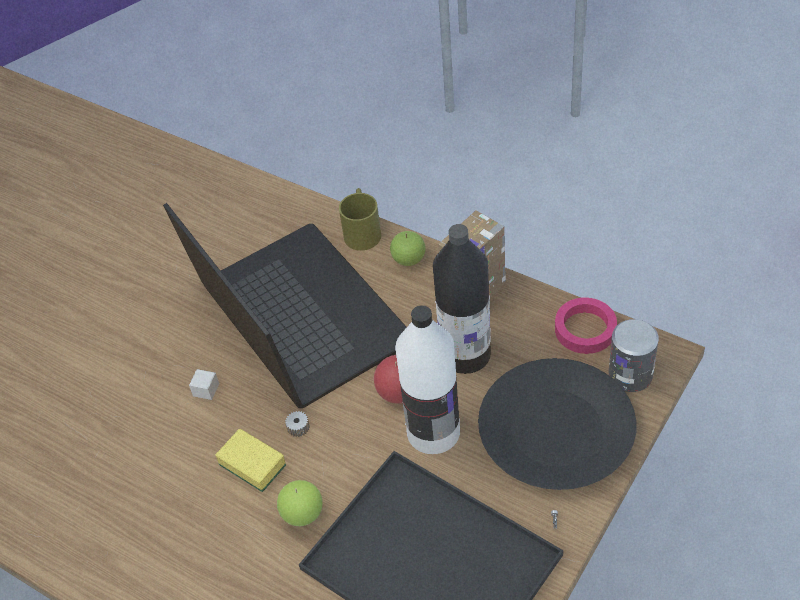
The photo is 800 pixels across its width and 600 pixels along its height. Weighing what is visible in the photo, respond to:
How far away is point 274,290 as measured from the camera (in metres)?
2.137

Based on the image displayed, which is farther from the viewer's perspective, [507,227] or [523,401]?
[507,227]

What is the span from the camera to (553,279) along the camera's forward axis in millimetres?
3114

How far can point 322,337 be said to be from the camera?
6.757 ft

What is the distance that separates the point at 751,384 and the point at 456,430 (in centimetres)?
122.9

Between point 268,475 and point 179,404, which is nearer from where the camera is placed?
point 268,475

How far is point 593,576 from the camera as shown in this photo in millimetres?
2564

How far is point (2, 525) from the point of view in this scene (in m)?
1.880

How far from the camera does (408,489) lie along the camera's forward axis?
6.104 ft

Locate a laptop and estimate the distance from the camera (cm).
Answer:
(300,310), 210.3 cm

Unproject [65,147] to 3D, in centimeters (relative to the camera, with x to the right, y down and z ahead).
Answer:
(-70.2, -32.0, 245.3)

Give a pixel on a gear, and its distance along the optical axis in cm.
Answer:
(297, 424), 193.5 cm

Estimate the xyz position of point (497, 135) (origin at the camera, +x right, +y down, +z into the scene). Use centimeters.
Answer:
(29.1, -49.1, 348.7)

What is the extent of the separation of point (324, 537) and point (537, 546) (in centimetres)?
32.7

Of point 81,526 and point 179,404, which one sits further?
point 179,404

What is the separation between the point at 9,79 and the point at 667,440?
1.726 metres

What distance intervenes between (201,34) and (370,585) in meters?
2.603

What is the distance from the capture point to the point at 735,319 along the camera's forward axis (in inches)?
117.37

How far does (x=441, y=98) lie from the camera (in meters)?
3.614
